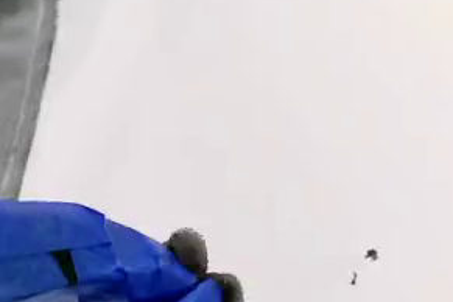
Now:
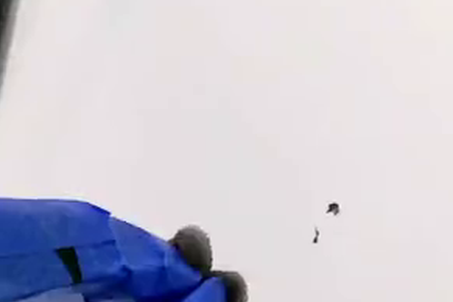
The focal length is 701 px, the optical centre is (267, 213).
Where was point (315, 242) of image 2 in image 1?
[352, 284]
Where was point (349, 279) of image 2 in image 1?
out of view
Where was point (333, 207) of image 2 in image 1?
[372, 253]
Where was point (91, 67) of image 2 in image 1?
[142, 93]
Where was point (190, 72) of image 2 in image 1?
[240, 109]
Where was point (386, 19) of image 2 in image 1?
[433, 82]
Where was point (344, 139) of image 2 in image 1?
[386, 189]
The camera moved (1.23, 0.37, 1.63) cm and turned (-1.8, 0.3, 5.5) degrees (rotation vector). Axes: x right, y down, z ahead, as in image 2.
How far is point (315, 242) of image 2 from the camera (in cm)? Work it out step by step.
Same point in image 1: (352, 284)
Lens distortion: small
Corrected for the turn = (352, 284) rotated by (1.8, -0.3, -5.5) degrees = (353, 254)
Parallax in x = 353 - 315 = 38 px
Pixels from centre = 353 - 267 = 86 px
Depth = (focal length * move right - pixels from centre * move ahead) / parallax = (701 * 1.23 - 86 * 1.63) / 38 = (862.23 - 140.18) / 38 = 722.05 / 38 = 19.0 cm
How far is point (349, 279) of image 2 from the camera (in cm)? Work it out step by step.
Same point in image 1: out of view, so can't triangulate
Depth: about 17.5 cm
